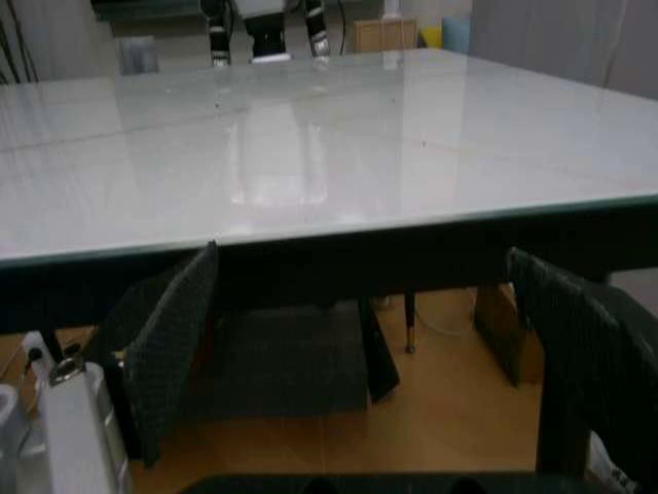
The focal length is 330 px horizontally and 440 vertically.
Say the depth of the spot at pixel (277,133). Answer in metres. Its depth is about 0.328 m.
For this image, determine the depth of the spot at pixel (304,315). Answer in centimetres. It's 127.2 cm away.
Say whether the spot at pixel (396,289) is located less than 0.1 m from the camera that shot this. Nope
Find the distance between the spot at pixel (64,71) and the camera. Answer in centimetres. It's about 233.4 cm away.
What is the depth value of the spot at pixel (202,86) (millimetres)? Depth: 607 mm.
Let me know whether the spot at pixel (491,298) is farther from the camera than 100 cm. Yep
